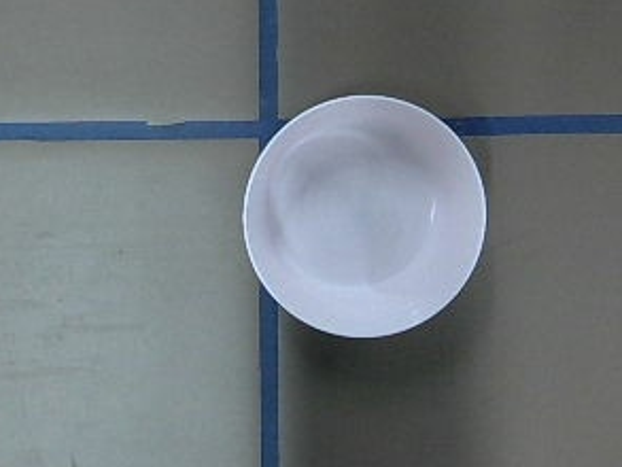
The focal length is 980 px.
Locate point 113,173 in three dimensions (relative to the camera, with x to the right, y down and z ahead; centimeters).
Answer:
(-10.4, -3.2, 51.4)

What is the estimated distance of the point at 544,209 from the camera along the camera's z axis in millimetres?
536

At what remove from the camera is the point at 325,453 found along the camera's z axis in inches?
21.52

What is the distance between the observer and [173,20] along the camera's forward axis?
0.51m

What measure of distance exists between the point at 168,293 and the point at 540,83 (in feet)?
0.74

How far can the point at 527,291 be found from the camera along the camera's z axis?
0.54 metres

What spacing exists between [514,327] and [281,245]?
0.14 m

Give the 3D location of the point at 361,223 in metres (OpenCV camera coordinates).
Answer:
(0.027, -0.005, 0.527)

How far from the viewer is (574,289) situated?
1.786ft

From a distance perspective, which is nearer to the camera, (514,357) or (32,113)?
(32,113)

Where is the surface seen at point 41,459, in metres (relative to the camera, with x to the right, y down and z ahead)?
(-0.145, 0.121, 0.534)

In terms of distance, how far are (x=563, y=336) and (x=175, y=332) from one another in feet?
0.69

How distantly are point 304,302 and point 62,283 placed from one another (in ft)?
0.43

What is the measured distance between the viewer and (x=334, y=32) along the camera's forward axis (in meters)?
0.51

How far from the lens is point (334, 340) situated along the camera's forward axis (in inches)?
21.16

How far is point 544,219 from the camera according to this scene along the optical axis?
53.7 cm

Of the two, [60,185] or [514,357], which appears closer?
[60,185]

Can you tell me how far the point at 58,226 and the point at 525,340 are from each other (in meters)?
0.26

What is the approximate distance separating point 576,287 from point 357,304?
0.400 ft

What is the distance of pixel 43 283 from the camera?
0.52 metres
